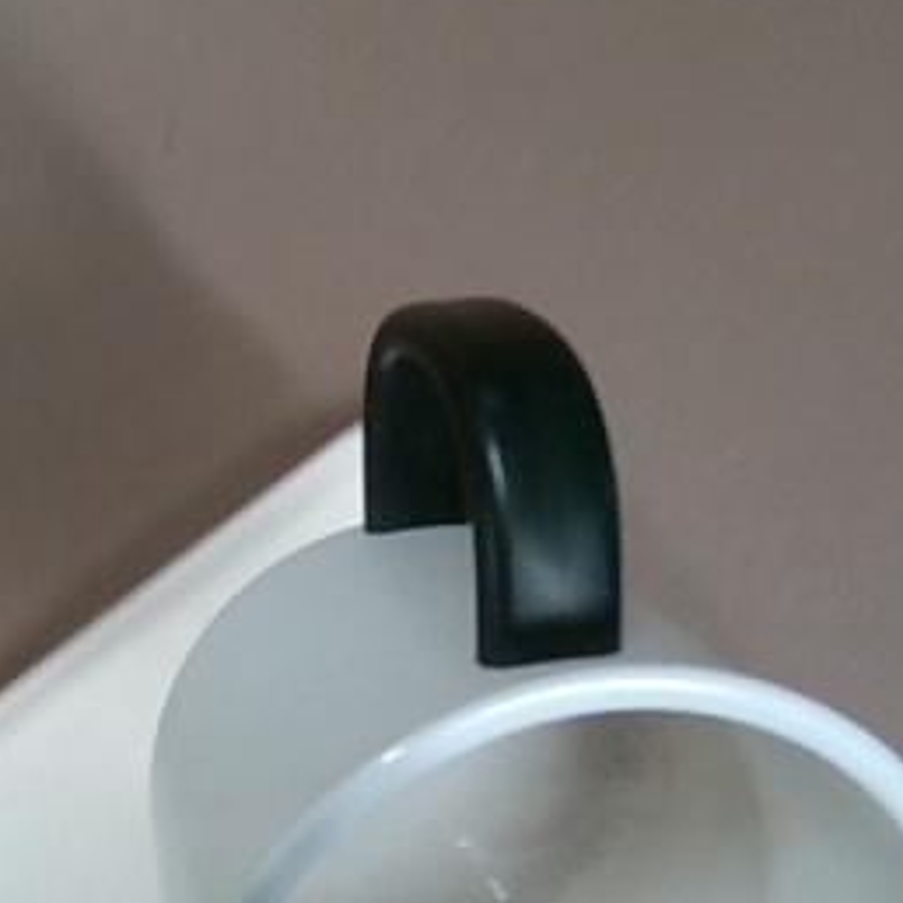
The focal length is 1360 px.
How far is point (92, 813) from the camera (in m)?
0.37
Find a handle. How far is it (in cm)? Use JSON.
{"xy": [484, 425], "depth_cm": 13.9}
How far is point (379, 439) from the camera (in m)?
0.19
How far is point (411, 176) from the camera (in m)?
0.34
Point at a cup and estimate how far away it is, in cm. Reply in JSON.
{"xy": [600, 901], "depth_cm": 21.5}
